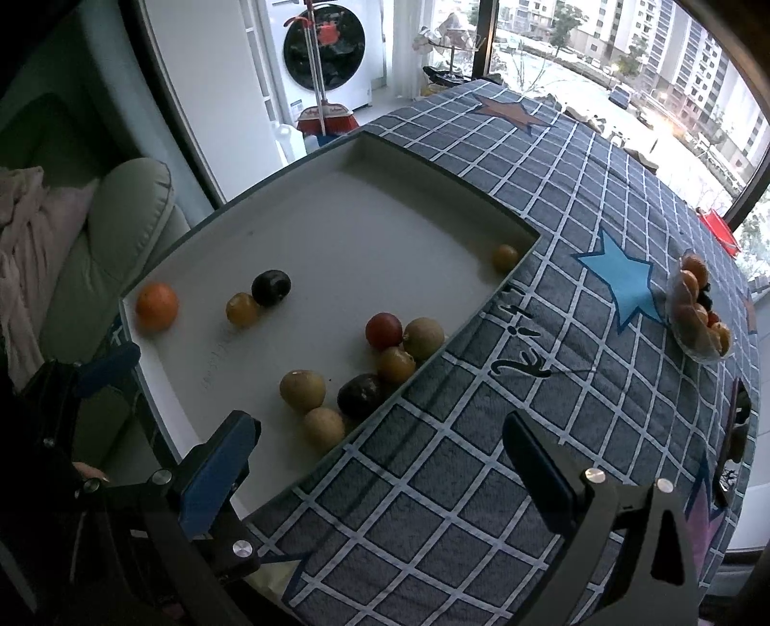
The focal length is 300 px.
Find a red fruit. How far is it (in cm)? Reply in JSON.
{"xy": [385, 330], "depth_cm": 17.6}
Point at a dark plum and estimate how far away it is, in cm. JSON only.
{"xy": [271, 286], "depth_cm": 18.8}
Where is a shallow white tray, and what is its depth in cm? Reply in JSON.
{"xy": [366, 227], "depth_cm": 23.6}
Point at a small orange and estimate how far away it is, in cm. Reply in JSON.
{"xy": [243, 309], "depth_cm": 18.3}
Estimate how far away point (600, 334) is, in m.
0.19
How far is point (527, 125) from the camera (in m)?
0.34
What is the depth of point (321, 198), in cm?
25.3
